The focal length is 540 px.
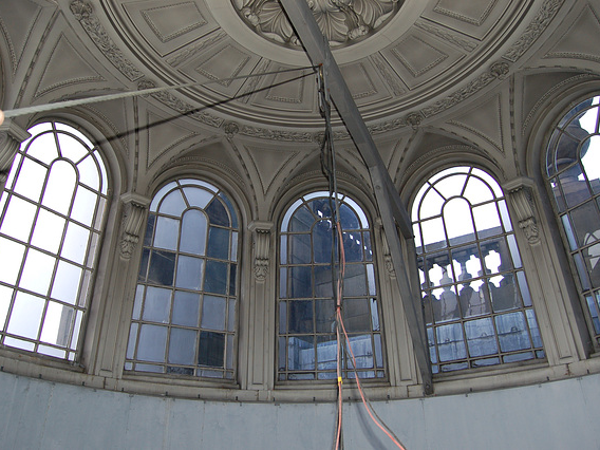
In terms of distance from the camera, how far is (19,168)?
6.64m

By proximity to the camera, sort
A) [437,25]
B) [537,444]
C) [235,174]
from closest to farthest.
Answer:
[537,444], [437,25], [235,174]

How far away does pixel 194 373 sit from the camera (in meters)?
7.27

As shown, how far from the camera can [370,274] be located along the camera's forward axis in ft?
26.9

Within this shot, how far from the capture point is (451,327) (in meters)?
7.50

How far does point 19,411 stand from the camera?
5573 millimetres

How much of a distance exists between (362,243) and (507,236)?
2104mm

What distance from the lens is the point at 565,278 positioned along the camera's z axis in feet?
22.5

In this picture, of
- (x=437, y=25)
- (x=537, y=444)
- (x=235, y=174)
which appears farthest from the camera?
(x=235, y=174)

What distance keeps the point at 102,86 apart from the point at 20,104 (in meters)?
1.17

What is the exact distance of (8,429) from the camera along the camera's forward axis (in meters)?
5.44

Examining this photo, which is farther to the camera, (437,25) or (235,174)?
(235,174)

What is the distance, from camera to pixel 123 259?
7.39m

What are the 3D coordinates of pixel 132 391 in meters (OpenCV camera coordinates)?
(-2.08, 2.06, 6.69)

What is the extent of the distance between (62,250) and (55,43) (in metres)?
2.59

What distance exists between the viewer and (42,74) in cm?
666

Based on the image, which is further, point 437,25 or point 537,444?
point 437,25

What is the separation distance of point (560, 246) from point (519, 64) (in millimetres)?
2457

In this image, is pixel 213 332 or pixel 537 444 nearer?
pixel 537 444

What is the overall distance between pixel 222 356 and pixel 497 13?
5756 millimetres

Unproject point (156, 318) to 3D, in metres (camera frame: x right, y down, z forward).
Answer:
(-1.96, 1.28, 7.39)

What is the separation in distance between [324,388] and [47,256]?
3988 millimetres

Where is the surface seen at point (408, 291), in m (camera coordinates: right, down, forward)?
(1.32, 0.80, 6.64)
